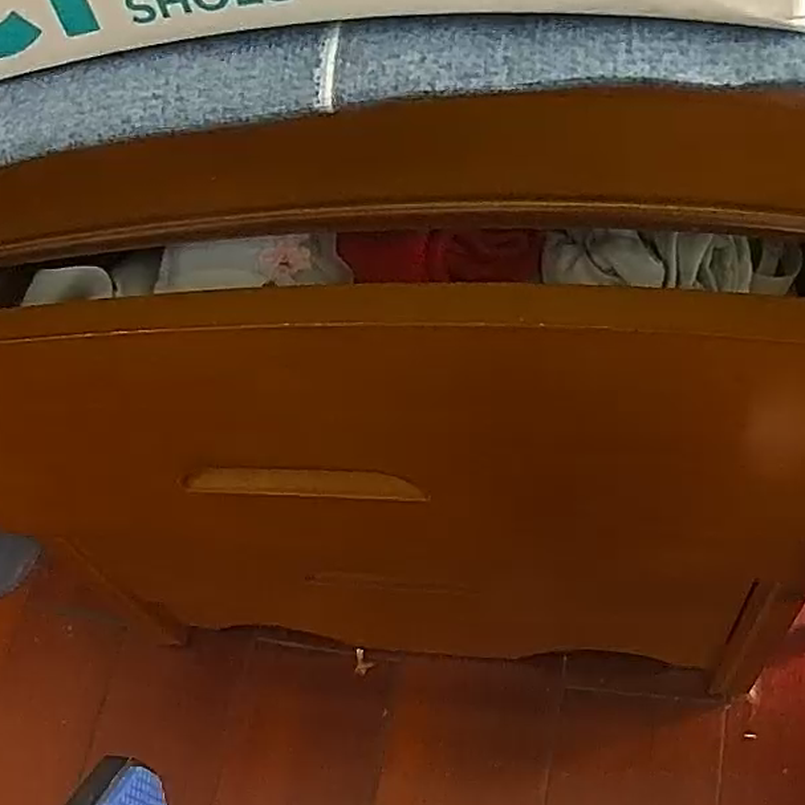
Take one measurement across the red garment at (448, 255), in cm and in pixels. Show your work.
Real span: about 6.9 cm
Endpoints: (340, 257), (540, 255)
Apparent span = sqrt((540 - 340)^2 + (257 - 255)^2) = 200 px
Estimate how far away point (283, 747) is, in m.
0.551
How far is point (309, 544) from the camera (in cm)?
37.7
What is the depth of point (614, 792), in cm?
52.3
